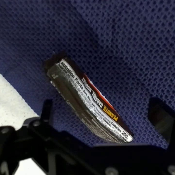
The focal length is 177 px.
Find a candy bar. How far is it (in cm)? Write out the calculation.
Pixel: (88, 104)
Edges: (74, 112), (99, 91)
Span in the image = √((99 − 74)² + (112 − 91)²) = 33 px
True span ≈ 3.4 cm
Distance = focal length × true span / span in the image = 177 × 3.4 / 33 = 18.2 cm
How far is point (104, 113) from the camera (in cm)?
18.2
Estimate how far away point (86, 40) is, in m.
0.171
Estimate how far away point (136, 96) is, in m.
0.188
